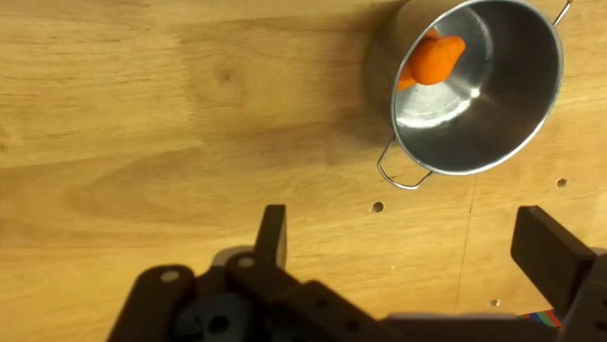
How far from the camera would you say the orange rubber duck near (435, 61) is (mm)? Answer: 229 millimetres
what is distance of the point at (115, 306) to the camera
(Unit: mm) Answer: 336 millimetres
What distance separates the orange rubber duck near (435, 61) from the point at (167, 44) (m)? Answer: 0.154 metres
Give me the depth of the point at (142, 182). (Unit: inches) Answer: 11.5 inches
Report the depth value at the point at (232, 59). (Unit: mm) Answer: 263 millimetres
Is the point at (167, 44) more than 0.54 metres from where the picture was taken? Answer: no
